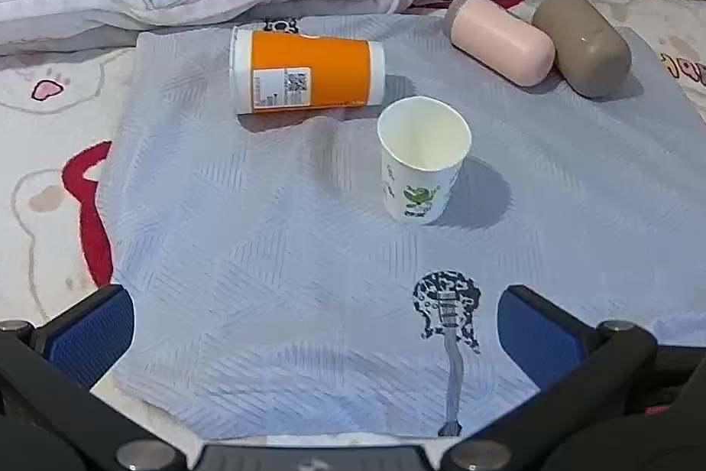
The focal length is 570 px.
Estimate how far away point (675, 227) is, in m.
0.418
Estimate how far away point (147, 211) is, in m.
0.443
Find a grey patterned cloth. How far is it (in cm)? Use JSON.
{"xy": [287, 307], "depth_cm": 38.5}
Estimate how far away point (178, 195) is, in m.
0.458
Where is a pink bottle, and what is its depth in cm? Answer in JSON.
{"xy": [503, 42], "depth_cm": 52.6}
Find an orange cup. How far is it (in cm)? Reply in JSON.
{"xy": [274, 69], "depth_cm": 47.2}
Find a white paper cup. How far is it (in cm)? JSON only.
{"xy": [423, 135], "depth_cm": 41.0}
